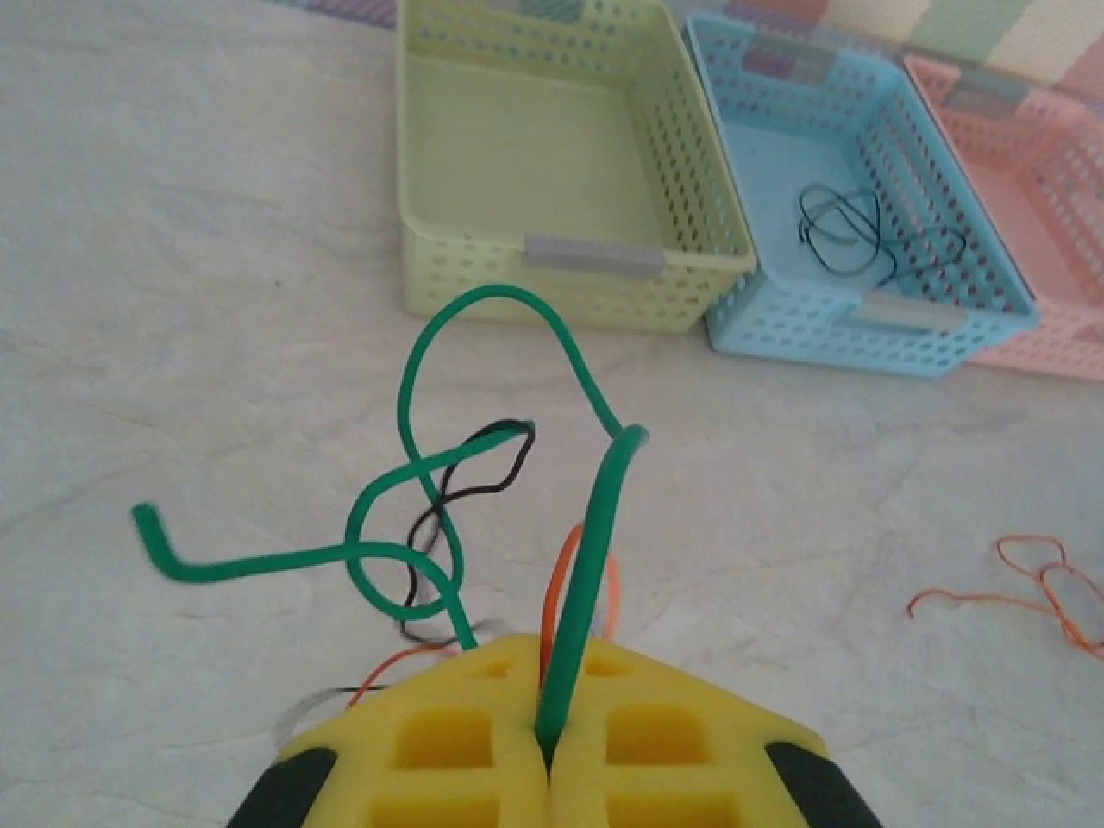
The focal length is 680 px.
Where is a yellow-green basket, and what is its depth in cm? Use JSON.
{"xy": [564, 173], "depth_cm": 51.8}
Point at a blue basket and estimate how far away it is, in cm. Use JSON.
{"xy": [811, 112], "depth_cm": 60.8}
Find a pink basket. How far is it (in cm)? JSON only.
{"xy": [1028, 145], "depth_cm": 67.3}
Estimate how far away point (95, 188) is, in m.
0.40
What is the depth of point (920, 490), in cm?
44.7
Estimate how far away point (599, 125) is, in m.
0.56
